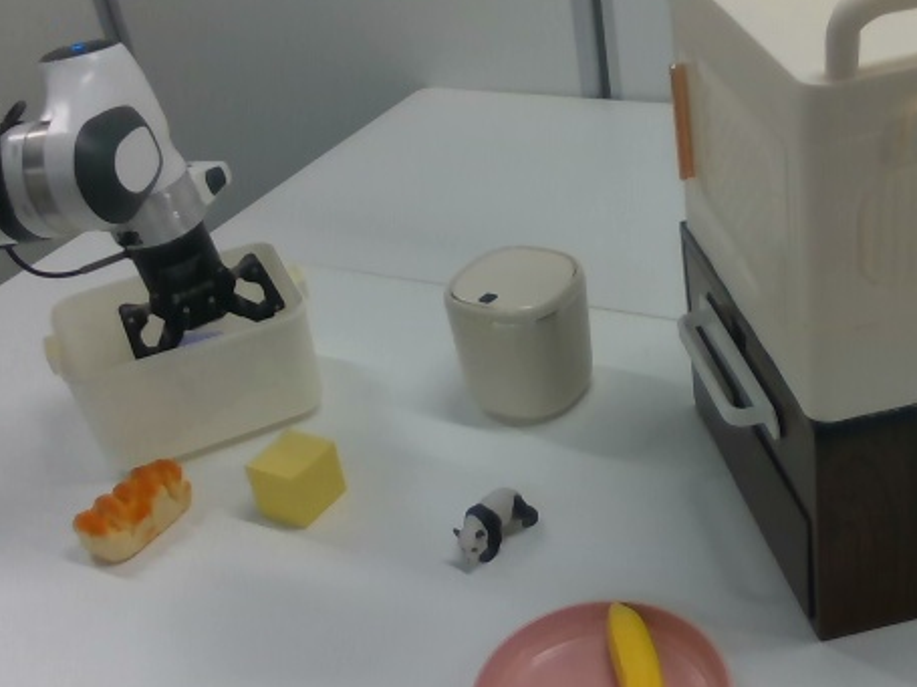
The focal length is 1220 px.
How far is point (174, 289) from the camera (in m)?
1.154
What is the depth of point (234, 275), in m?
1.206
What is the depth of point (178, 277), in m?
1.149
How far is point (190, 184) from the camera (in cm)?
113.3
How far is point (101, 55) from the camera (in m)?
1.036
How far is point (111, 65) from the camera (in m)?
1.041
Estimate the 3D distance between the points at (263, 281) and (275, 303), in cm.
2.8
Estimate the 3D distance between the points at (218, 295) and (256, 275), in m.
0.042
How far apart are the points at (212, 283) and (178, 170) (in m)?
0.124
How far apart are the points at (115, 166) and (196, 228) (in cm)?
16.6
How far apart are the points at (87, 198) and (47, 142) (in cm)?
5.5
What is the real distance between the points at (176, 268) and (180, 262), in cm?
0.7
